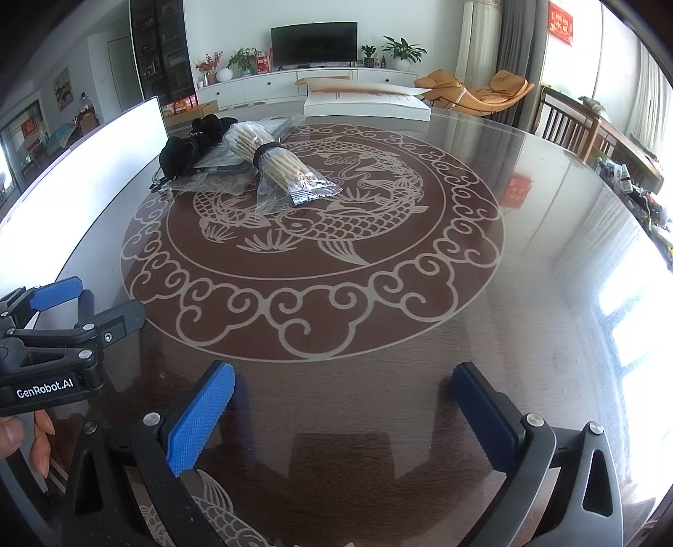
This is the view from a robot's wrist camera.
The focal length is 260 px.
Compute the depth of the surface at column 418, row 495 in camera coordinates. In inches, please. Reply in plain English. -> I'd estimate 3.2 inches.
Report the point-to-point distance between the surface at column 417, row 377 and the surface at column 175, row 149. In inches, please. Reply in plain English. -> Around 11.5 inches.
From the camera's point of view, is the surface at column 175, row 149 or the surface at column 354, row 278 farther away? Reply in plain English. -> The surface at column 175, row 149 is the more distant one.
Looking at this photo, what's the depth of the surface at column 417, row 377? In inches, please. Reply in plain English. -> It's about 4.5 inches away.
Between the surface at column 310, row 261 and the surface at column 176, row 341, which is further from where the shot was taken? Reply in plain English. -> I'd go with the surface at column 310, row 261.
